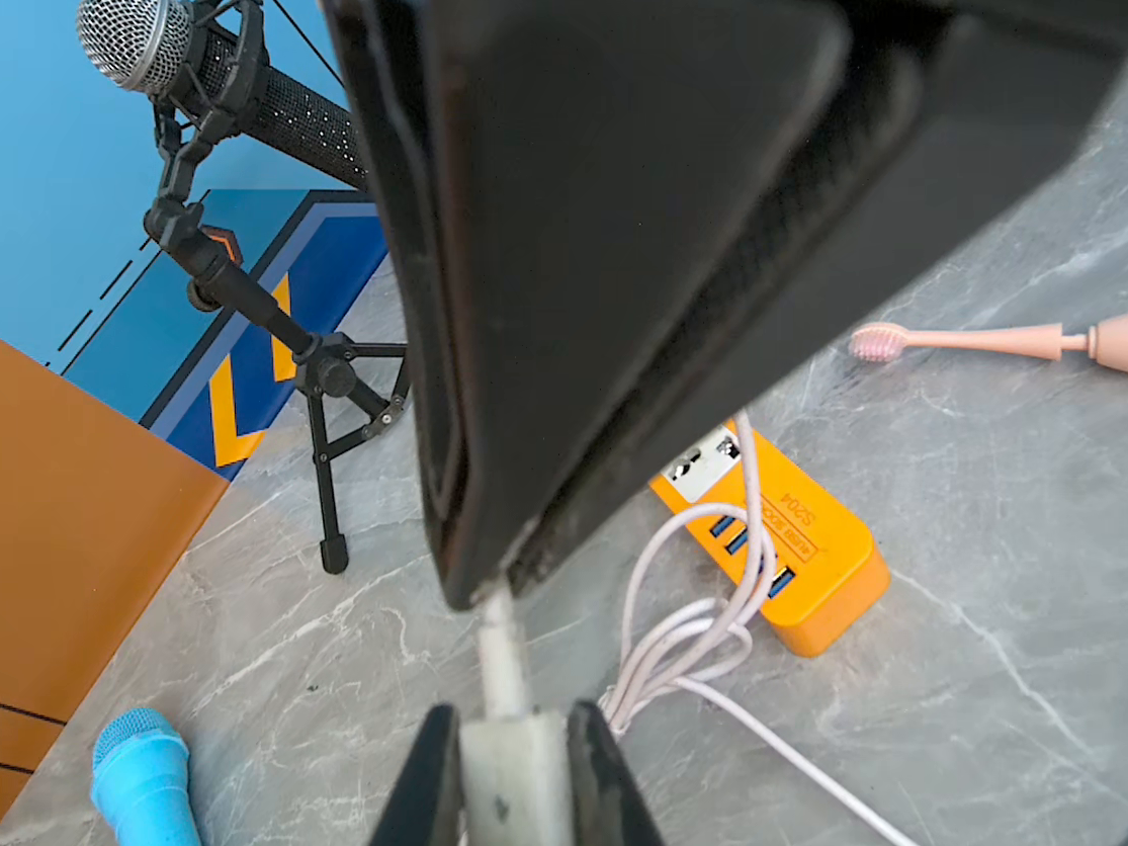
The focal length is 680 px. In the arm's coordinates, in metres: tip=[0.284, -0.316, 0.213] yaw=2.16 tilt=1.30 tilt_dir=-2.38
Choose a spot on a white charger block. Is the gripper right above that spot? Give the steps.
White charger block: at (513, 796)
Spot straight below the gripper: (516, 736)
Offset right in the image: about 0.006 m
Offset up in the image: about -0.010 m
Image right, in the arm's axes = (cos(yaw), sin(yaw)) = (cos(2.16), sin(2.16)) = (-0.556, 0.831)
Image up, in the arm's axes = (-sin(yaw), cos(yaw)) = (-0.831, -0.556)
Move = offset right * image right + offset up * image up = 0.006 * (-0.556, 0.831) + (-0.010) * (-0.831, -0.556) = (0.005, 0.011) m
Goal = tip + move = (0.284, -0.316) + (0.005, 0.011) = (0.289, -0.305) m
Length of the move = sqrt(0.005^2 + 0.011^2) = 0.012 m
Lined up (within 0.02 m)? 0.012 < 0.02, so yes
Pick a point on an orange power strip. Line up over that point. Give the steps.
Orange power strip: at (806, 533)
Spot straight below the gripper: (516, 736)
Offset right in the image: about 0.030 m
Offset up in the image: about 0.104 m
Image right, in the arm's axes = (cos(yaw), sin(yaw)) = (cos(2.16), sin(2.16)) = (-0.556, 0.831)
Image up, in the arm's axes = (-sin(yaw), cos(yaw)) = (-0.831, -0.556)
Move = offset right * image right + offset up * image up = 0.030 * (-0.556, 0.831) + 0.104 * (-0.831, -0.556) = (-0.103, -0.033) m
Goal = tip + move = (0.284, -0.316) + (-0.103, -0.033) = (0.181, -0.349) m
Length of the move = sqrt((-0.103)^2 + (-0.033)^2) = 0.108 m
Lined up before moving (within 0.02 m)? 0.108 >= 0.02, so no
